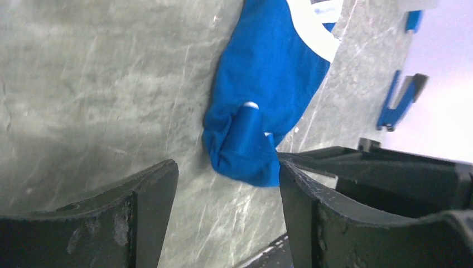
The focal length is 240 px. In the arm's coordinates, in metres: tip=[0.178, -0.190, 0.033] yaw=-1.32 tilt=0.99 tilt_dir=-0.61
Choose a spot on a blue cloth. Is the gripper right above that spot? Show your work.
Blue cloth: at (271, 72)
Going straight down, the gripper lands at: (220, 161)
Error right in the image ~ 0.048 m
Error up in the image ~ 0.053 m
Image right, in the arm's axes = (cos(yaw), sin(yaw)) = (cos(-1.32), sin(-1.32)) = (0.248, -0.969)
Image up, in the arm's axes = (-sin(yaw), cos(yaw)) = (0.969, 0.248)
Move = error right * image right + error up * image up = 0.048 * (0.248, -0.969) + 0.053 * (0.969, 0.248) = (0.063, -0.033) m
Target = tip + move = (0.178, -0.190) + (0.063, -0.033) = (0.241, -0.223) m
Length of the move = sqrt(0.063**2 + (-0.033)**2) = 0.071 m
Lined up (within 0.02 m)? 0.071 >= 0.02, so no
